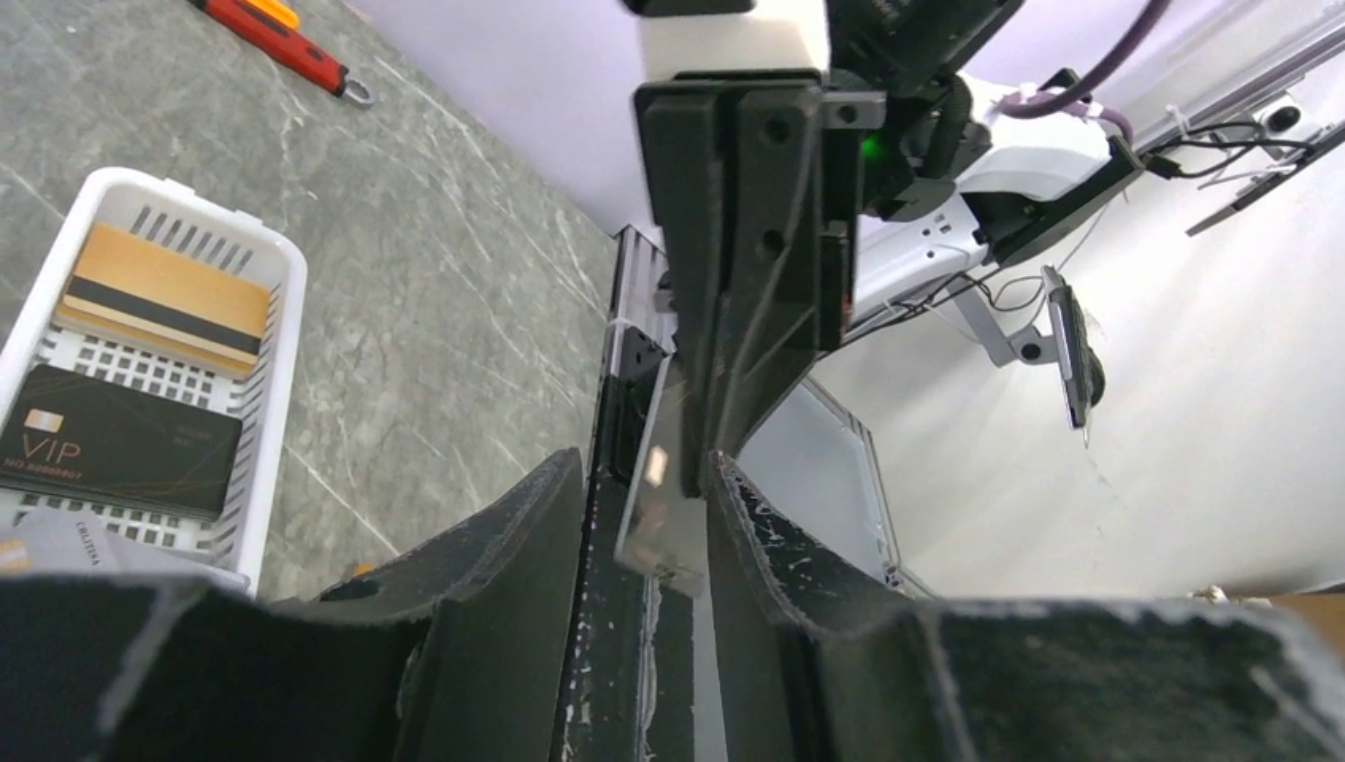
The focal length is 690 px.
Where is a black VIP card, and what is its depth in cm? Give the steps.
Pixel: (105, 443)
Edges: (104, 501), (130, 389)
Size in pixels = sqrt((130 - 104)^2 + (501 - 389)^2) = 115 px
Real size ≈ 5.5 cm
Distance = focal length * real size / size in pixels = 690 * 5.5 / 115 = 33.0 cm
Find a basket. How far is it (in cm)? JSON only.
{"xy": [146, 205], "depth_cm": 35.9}
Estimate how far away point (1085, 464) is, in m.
1.517
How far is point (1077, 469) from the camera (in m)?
1.531
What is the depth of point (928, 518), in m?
1.668
